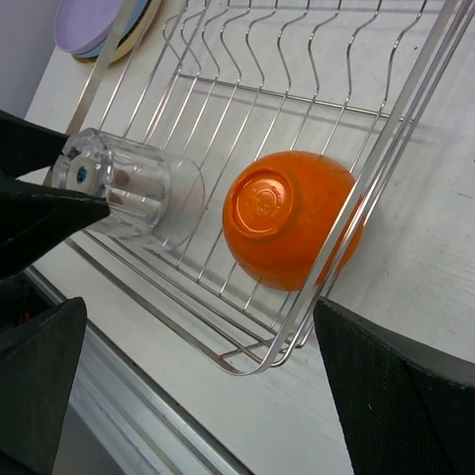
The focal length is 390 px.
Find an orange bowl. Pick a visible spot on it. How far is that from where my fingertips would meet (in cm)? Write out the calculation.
Where the fingertips would meet: pixel (197, 290), depth ≈ 14.9 cm
Orange bowl: pixel (284, 203), depth ≈ 27.0 cm
Forward = object depth − fingertip depth = 27.0 − 14.9 = 12.1 cm
Right of the fingertips ≈ 5.9 cm
Down from the fingertips ≈ -4.6 cm
Straight-line distance = √(forward² + right² + down²) = √(12.1² + 5.9² + (-4.6)²) = 14.2 cm
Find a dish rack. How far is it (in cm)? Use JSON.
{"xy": [231, 83], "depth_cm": 42.9}
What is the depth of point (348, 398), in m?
0.112
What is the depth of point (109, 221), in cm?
27.0
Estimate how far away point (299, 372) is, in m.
0.321
